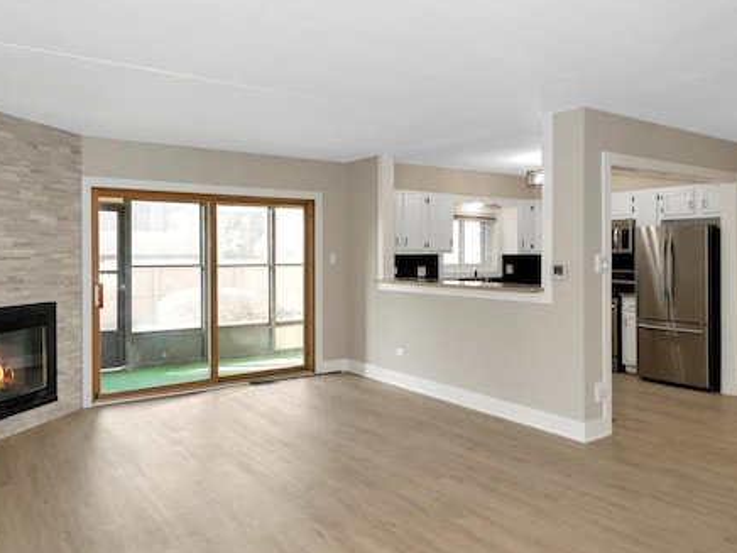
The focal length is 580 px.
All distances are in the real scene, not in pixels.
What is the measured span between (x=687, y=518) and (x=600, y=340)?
162 centimetres

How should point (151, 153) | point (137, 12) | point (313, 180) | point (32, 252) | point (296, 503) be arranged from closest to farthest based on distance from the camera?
point (137, 12)
point (296, 503)
point (32, 252)
point (151, 153)
point (313, 180)

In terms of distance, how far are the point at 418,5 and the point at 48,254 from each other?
12.8 feet

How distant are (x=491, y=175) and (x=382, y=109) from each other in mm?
3921

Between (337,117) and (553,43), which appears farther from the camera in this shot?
(337,117)

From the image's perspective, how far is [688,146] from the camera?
5.32 m

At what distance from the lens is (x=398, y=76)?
3639 millimetres

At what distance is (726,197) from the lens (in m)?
5.94

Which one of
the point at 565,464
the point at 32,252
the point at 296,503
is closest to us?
the point at 296,503

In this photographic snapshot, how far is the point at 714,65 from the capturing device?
135 inches

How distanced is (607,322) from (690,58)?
2073mm

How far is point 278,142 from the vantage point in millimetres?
5695

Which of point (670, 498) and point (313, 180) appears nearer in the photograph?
point (670, 498)

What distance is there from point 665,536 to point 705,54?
101 inches

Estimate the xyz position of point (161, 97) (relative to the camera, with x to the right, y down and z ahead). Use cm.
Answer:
(-145, -126, 402)

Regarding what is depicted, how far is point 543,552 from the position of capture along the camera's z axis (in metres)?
2.84

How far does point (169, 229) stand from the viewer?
594 cm

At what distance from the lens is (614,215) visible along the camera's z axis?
7.06 m

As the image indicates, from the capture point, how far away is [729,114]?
4.67 m

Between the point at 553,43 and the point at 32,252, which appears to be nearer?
the point at 553,43

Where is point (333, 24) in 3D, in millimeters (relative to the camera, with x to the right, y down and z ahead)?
(-169, -1218, 2778)

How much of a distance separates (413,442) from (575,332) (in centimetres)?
149

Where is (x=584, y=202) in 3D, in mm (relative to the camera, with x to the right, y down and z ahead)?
(1619, -564, 4421)
